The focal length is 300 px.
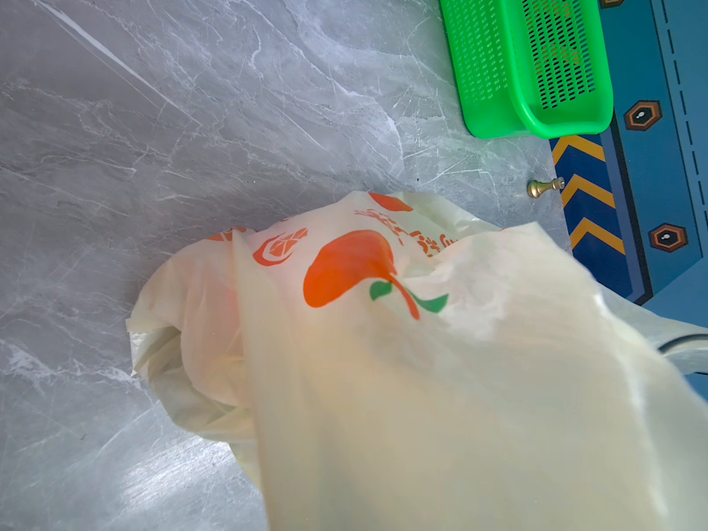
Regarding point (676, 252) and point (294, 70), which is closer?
point (294, 70)

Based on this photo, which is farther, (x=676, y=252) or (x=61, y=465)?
(x=676, y=252)

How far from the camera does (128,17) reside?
0.767 feet

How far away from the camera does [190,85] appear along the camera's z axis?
257mm

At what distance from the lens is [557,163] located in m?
0.65

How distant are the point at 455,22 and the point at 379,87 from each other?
0.522ft

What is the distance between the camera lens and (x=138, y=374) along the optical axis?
0.736ft

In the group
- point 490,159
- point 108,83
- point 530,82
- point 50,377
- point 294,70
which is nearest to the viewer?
point 50,377

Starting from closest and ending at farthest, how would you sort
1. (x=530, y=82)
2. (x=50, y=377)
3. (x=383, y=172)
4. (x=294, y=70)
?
(x=50, y=377)
(x=294, y=70)
(x=383, y=172)
(x=530, y=82)

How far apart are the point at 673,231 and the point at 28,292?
0.85m

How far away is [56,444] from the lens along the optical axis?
7.75 inches

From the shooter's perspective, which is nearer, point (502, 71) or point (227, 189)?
point (227, 189)

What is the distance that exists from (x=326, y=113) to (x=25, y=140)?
0.856 feet

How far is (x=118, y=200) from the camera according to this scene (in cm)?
22.4

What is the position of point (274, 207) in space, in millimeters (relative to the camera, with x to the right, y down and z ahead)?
(-82, -55, 294)

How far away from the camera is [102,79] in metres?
0.22

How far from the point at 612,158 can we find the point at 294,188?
60.5 centimetres

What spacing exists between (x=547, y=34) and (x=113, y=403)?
2.483 feet

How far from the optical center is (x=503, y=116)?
398 mm

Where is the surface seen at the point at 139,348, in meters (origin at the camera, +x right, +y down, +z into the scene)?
(-0.172, 0.062, 0.223)

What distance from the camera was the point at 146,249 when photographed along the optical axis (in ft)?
0.76

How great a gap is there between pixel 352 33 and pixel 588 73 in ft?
1.31

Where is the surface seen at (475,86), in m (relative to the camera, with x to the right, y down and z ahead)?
(0.163, -0.228, 0.418)
